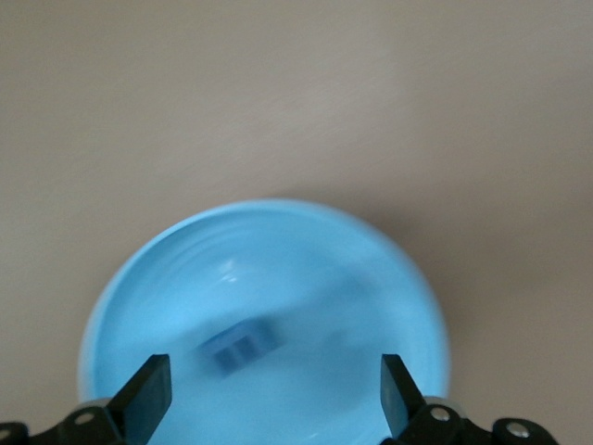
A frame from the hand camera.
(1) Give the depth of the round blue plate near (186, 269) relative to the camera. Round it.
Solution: 20 cm.
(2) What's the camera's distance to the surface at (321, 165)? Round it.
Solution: 21 cm.
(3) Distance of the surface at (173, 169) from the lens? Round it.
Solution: 21 cm.
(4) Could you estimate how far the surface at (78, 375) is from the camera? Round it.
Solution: 22 cm.
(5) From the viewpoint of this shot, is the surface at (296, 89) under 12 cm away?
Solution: No.
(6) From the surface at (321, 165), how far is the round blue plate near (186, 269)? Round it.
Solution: 10 cm.
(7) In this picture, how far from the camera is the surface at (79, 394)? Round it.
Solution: 22 cm.
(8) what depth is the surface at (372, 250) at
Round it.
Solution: 20 cm.
